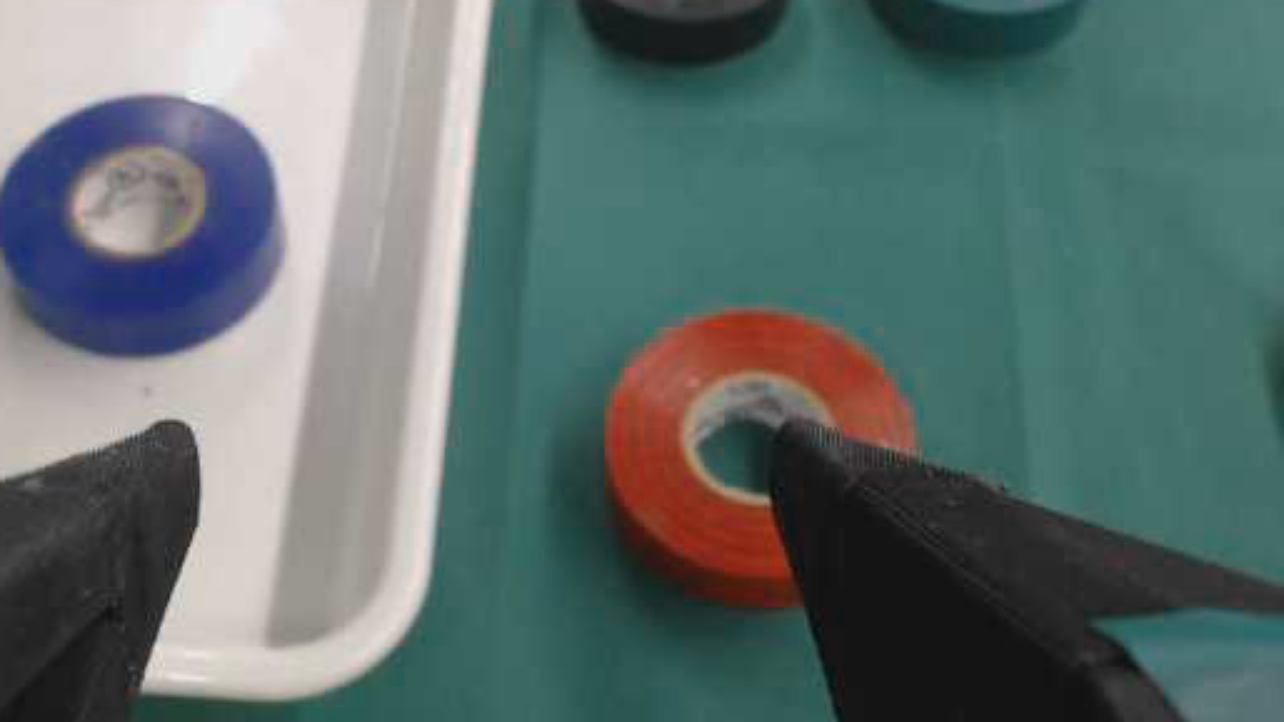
How much distance lies between the orange tape at (770, 368) and the blue tape roll at (138, 218), point to point? Answer: around 17.7 cm
Tell me how far into the scene the blue tape roll at (138, 218) sits, measured from the camera. Answer: around 44.0 cm
What gripper opening do I need for the blue tape roll at (138, 218)? Answer: around 7.3 cm
